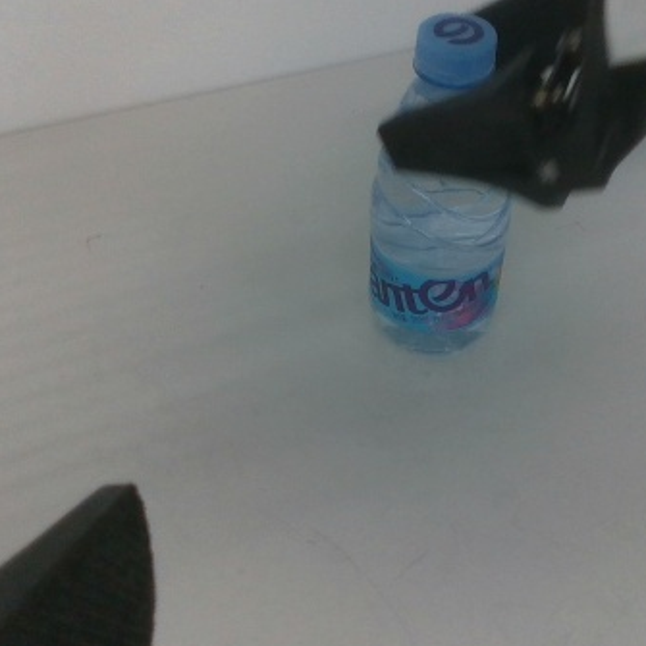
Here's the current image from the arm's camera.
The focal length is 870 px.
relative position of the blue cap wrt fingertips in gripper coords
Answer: The three-part move needed to put the fingertips on the blue cap is 0.019 m right, 0.046 m up and 0.247 m forward.
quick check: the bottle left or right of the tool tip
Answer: The side of the gripper that the bottle is on is the right.
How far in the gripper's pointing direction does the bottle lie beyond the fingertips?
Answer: Counting only the direction the gripper points, the bottle is ahead of the jaw tips by 0.263 m.
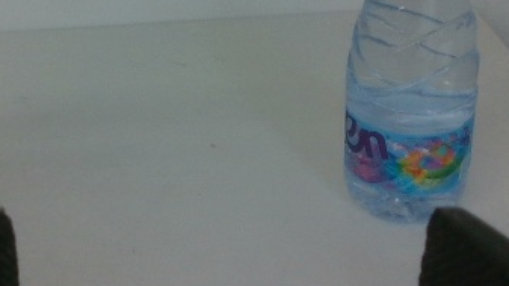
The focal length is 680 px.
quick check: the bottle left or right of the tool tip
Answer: The side of the gripper that the bottle is on is the right.
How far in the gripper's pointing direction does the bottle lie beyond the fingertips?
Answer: Counting only the direction the gripper points, the bottle is ahead of the jaw tips by 0.217 m.
